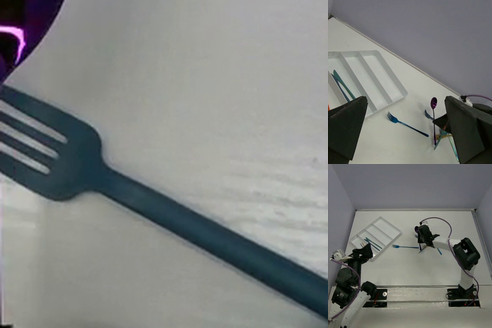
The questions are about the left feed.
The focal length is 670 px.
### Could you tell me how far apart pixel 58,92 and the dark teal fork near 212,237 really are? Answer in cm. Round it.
roughly 6 centimeters

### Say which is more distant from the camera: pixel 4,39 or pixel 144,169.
pixel 144,169

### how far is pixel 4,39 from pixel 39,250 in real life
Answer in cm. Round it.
roughly 7 centimeters

